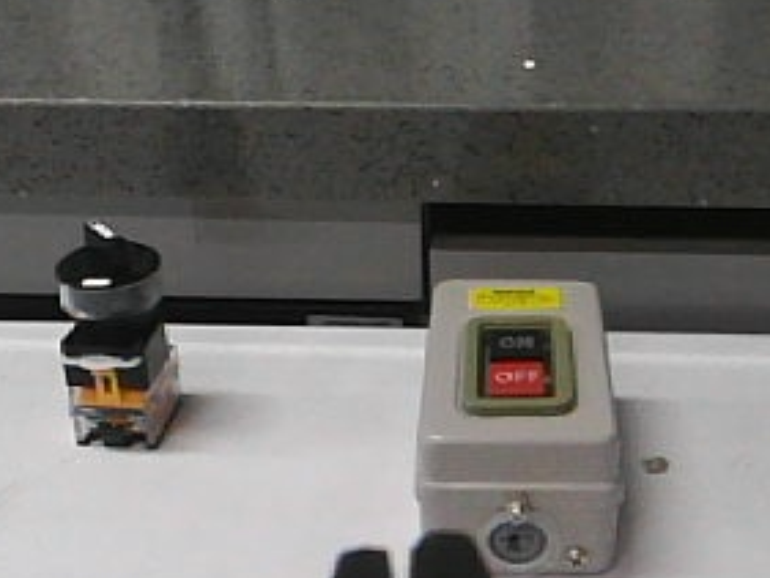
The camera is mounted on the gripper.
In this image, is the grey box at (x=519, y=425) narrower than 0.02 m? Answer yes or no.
No
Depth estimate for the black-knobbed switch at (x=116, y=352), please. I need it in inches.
Around 17.6 in.
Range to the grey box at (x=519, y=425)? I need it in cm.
About 38.1 cm from the camera.
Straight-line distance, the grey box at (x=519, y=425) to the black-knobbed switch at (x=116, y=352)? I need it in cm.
Around 14.4 cm, point to point.
